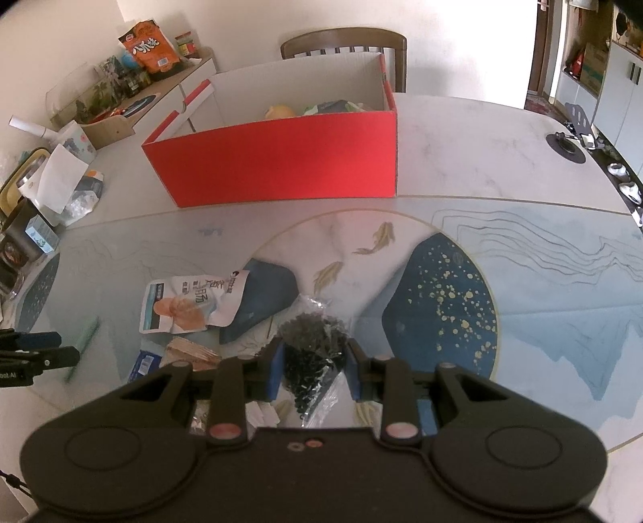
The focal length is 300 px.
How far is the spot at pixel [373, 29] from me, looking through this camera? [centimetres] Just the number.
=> 76.9
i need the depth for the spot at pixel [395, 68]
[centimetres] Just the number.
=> 86.5
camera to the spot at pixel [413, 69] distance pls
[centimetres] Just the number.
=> 91.3
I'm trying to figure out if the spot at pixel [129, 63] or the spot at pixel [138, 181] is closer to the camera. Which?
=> spot at pixel [138, 181]
